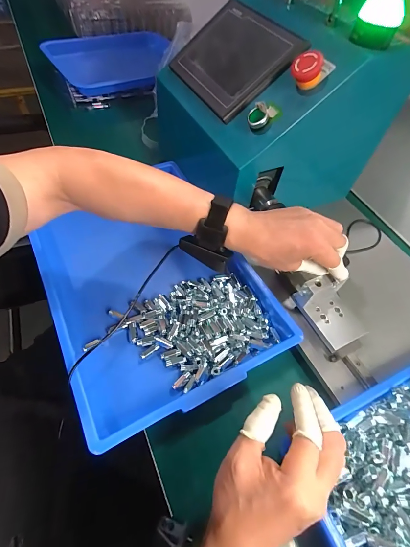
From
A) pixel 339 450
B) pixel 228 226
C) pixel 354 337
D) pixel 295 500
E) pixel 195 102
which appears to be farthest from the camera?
pixel 195 102

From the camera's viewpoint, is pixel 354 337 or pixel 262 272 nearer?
pixel 354 337

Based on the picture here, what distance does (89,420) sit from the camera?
317mm

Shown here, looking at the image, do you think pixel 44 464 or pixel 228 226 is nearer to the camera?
pixel 228 226

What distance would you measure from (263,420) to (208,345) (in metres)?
0.153

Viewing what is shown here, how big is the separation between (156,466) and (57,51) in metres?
1.048

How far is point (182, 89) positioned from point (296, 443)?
51.4cm

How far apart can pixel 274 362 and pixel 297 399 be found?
0.150 m

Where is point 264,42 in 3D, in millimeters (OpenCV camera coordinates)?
(87, -336, 420)

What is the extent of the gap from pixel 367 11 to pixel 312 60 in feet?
0.270

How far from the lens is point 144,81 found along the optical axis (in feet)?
2.514

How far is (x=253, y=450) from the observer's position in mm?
246

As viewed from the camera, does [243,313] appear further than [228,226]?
Yes

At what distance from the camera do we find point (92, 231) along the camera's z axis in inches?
19.96

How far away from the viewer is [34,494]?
1.477 feet

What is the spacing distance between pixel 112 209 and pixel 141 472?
432mm

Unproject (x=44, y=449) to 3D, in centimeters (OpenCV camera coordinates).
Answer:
(-27.1, 29.7, 48.8)

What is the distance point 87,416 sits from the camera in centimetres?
31.9

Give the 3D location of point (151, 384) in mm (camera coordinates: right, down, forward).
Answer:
(-70, 146, 379)

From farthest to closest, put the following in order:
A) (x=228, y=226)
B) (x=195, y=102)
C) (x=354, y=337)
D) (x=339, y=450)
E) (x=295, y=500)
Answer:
(x=195, y=102)
(x=354, y=337)
(x=228, y=226)
(x=339, y=450)
(x=295, y=500)

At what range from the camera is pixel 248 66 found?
42.4 cm

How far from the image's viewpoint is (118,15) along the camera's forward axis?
926mm

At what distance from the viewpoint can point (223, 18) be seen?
47.1 cm
